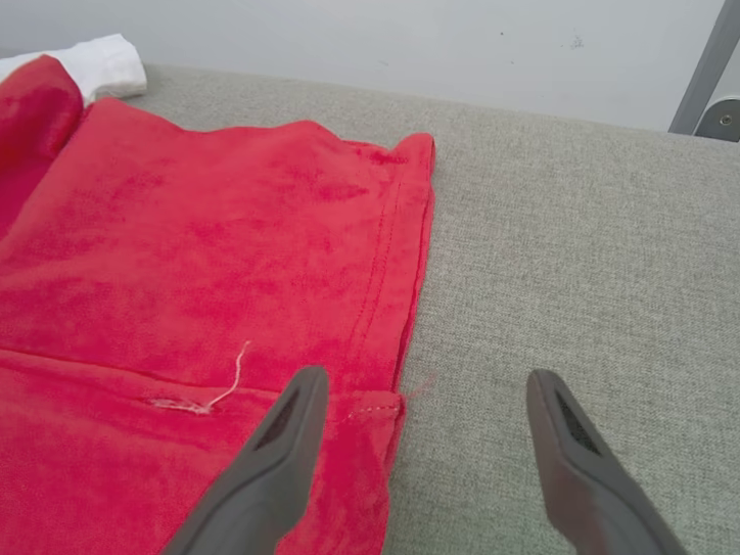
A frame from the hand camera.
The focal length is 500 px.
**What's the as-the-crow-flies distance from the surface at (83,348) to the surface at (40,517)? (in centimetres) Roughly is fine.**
roughly 6 cm

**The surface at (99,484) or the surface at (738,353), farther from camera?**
the surface at (738,353)

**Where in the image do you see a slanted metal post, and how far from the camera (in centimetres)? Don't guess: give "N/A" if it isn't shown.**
(733,18), 39 cm

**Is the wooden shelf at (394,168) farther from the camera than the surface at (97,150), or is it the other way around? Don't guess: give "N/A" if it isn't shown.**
N/A

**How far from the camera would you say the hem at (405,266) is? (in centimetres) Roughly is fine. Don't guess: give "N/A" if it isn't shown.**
roughly 20 cm

